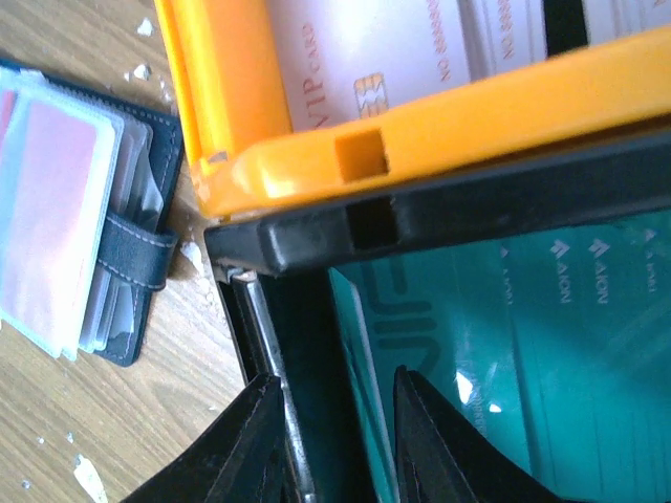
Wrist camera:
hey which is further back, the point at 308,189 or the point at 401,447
the point at 401,447

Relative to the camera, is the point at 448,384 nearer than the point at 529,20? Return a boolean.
false

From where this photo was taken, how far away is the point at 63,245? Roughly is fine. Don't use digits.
six inches

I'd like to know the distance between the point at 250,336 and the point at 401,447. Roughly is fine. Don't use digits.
two inches

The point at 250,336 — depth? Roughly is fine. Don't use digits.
four inches

